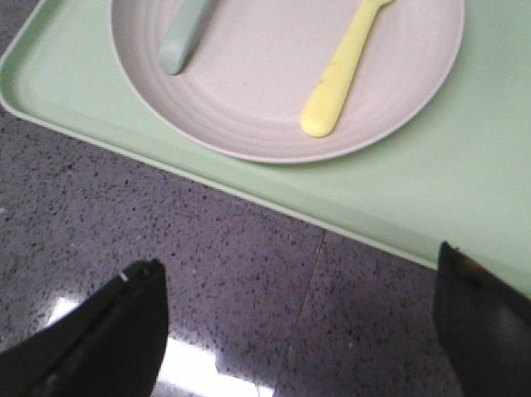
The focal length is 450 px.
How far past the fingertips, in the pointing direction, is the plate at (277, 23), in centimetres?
~23.3 centimetres.
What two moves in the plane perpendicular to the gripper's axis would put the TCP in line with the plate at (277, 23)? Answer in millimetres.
13 millimetres to the left / 55 millimetres up.
